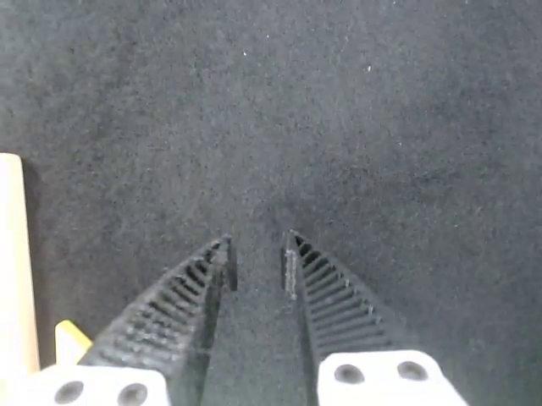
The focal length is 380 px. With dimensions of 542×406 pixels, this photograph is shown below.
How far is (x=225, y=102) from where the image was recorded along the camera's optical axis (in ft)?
0.493

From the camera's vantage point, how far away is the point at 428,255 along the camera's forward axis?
149 millimetres

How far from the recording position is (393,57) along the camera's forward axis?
149 mm

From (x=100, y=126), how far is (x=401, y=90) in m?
0.118

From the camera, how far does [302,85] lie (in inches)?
5.90

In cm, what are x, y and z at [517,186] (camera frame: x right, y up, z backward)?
(9.7, 0.4, -14.9)

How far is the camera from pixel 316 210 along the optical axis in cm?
15.0

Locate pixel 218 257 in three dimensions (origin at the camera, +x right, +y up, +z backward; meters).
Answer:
(-0.014, -0.018, -0.116)

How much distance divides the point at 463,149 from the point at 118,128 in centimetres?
13.4

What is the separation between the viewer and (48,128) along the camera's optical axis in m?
0.151

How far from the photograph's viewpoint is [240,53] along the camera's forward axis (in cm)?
15.0

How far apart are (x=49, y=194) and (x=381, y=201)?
0.130m

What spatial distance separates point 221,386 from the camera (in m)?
0.151

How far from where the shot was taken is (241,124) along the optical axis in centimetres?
15.0

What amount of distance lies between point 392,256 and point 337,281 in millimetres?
54

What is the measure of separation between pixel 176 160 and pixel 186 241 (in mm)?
32

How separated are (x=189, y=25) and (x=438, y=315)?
0.148 m

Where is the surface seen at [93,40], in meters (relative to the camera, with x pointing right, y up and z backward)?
(-0.067, 0.061, -0.151)
